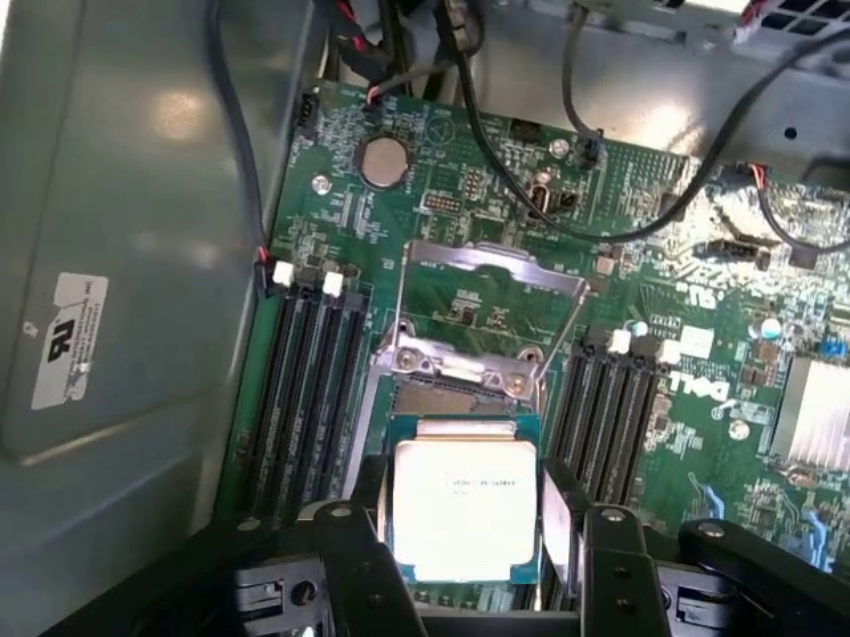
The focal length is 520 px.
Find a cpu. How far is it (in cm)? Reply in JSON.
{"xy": [464, 508], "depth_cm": 14.0}
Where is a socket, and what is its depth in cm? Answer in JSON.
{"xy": [458, 396], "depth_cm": 22.0}
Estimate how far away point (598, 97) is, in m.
0.234
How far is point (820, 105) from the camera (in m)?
0.231
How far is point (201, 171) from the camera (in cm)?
15.9
